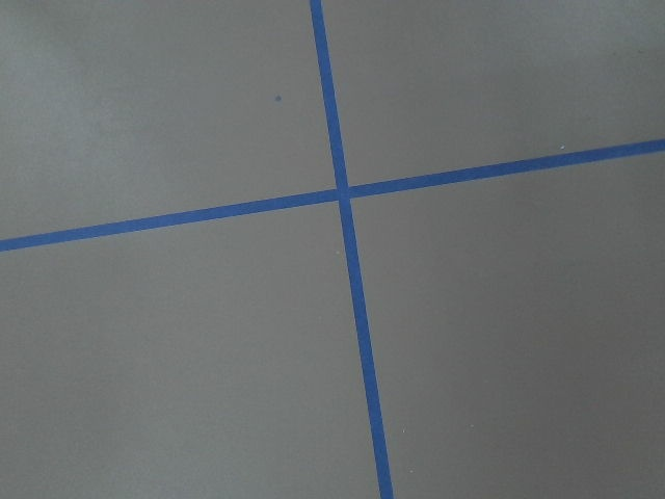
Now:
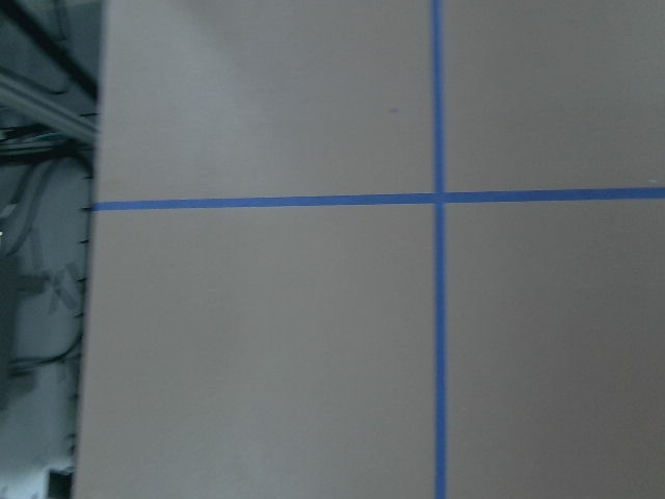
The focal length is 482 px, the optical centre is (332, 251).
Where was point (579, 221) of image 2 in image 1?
[495, 201]
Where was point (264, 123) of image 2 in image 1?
[121, 128]
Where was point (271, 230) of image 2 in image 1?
[150, 257]
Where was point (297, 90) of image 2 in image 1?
[157, 85]
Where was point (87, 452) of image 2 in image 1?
out of view
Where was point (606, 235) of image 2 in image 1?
[524, 212]
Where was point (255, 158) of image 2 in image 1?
[115, 172]
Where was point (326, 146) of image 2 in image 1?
[203, 148]
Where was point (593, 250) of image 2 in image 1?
[514, 229]
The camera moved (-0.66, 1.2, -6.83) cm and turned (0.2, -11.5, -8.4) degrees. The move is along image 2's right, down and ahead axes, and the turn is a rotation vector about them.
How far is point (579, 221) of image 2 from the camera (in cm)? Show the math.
Match in image 1: (495, 201)
Lens distortion: small
Without the rotation = (495, 201) rotated by (-0.2, 11.5, 8.4) degrees = (618, 232)
Shift in x = 618 − 579 = 39 px
Pixels from centre = 618 − 332 = 286 px
Depth = (focal length × move right − pixels from centre × move ahead) / shift = (482 × (-0.66) − 286 × (-6.83)) / 39 = (-318.12 − (-1953.38)) / 39 = 1635.26 / 39 = 41.9 cm
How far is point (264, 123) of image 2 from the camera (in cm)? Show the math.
Match in image 1: (121, 128)
Lens distortion: small
Without the rotation = (121, 128) rotated by (-0.2, 11.5, 8.4) degrees = (246, 116)
Shift in x = 246 − 264 = -18 px
Pixels from centre = 246 − 332 = -86 px
Depth = (focal length × move right − pixels from centre × move ahead) / shift = (482 × (-0.66) − (-86) × (-6.83)) / (-18) = (-318.12 − 587.38) / (-18) = -905.5 / (-18) = 50.3 cm
